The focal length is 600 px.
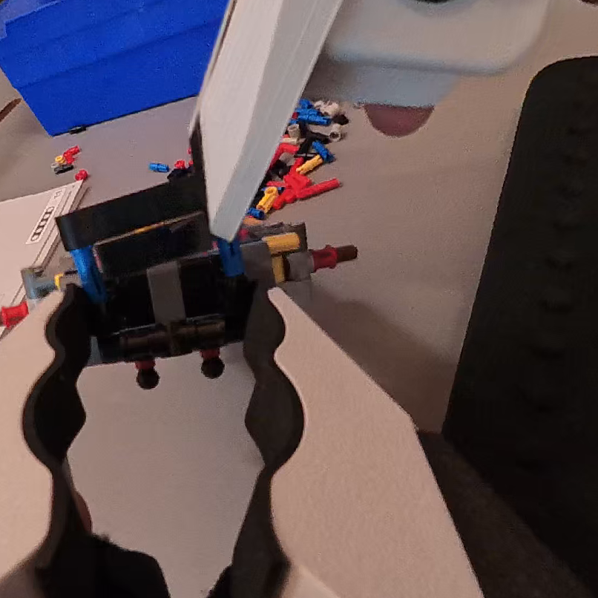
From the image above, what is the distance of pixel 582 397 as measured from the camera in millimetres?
209

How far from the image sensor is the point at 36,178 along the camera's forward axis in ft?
1.575

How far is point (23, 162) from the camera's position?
0.516m

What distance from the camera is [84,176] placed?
45.2 centimetres

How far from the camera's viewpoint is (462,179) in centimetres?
33.9

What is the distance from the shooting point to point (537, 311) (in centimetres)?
24.0

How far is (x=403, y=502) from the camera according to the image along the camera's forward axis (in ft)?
0.276
